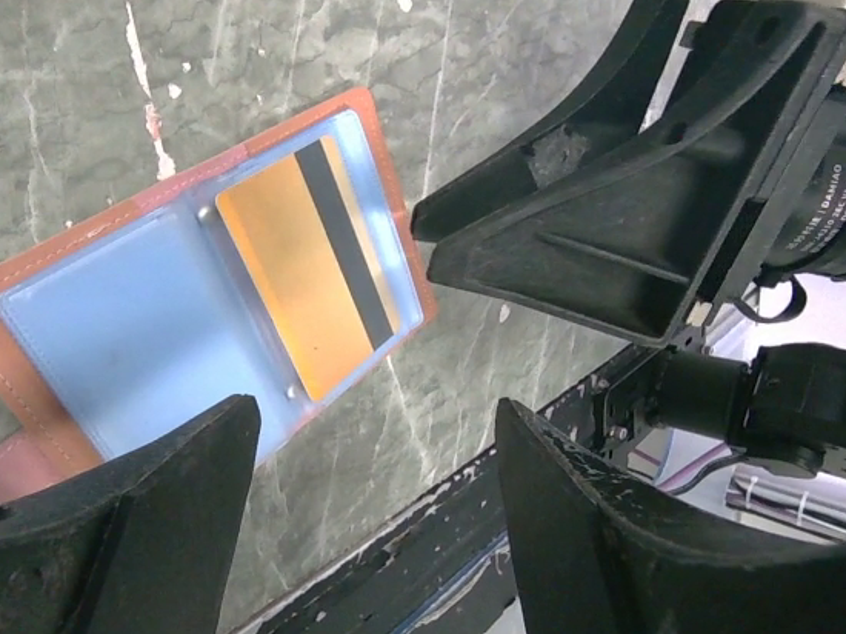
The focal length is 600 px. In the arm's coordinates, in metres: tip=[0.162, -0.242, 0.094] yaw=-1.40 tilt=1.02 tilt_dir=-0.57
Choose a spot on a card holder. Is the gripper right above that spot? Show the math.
Card holder: pixel (200, 297)
Spot straight below the gripper: (231, 365)
Gap right in the picture ≈ -0.010 m
Gap up in the picture ≈ 0.024 m
Picture right, in the arm's axes = (cos(yaw), sin(yaw)) = (cos(-1.40), sin(-1.40)) = (0.170, -0.985)
Picture up, in the arm's axes = (-sin(yaw), cos(yaw)) = (0.985, 0.170)
Move = gap right × picture right + gap up × picture up = -0.010 × (0.170, -0.985) + 0.024 × (0.985, 0.170) = (0.022, 0.014) m
New position = tip + move = (0.162, -0.242) + (0.022, 0.014) = (0.184, -0.228) m
Distance to move = √(0.022² + 0.014²) = 0.026 m
Lined up (within 0.02 m)? 0.026 ≥ 0.02, so no
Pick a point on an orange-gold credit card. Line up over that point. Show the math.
Orange-gold credit card: pixel (296, 223)
Spot straight below the gripper: (231, 365)
Gap right in the picture ≈ 0.026 m
Gap up in the picture ≈ 0.047 m
Picture right, in the arm's axes = (cos(yaw), sin(yaw)) = (cos(-1.40), sin(-1.40)) = (0.170, -0.985)
Picture up, in the arm's axes = (-sin(yaw), cos(yaw)) = (0.985, 0.170)
Move = gap right × picture right + gap up × picture up = 0.026 × (0.170, -0.985) + 0.047 × (0.985, 0.170) = (0.051, -0.018) m
New position = tip + move = (0.162, -0.242) + (0.051, -0.018) = (0.213, -0.260) m
Distance to move = √(0.051² + (-0.018)²) = 0.054 m
Lined up before moving (within 0.02 m)? 0.054 ≥ 0.02, so no
